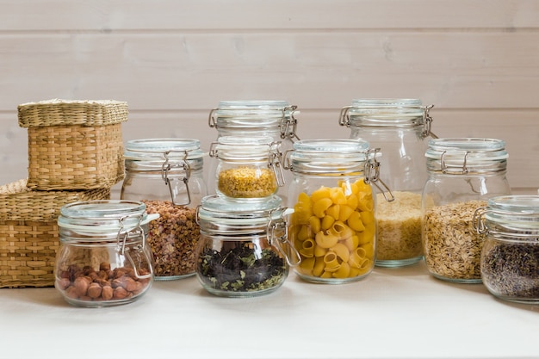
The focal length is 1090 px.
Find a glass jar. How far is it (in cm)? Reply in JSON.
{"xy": [398, 170], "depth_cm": 138.6}
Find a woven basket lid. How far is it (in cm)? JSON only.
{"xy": [71, 113], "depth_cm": 128.6}
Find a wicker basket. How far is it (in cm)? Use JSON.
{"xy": [74, 143], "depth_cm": 129.3}
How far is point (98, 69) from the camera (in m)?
1.673
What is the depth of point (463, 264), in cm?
129.1
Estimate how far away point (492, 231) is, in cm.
121.9
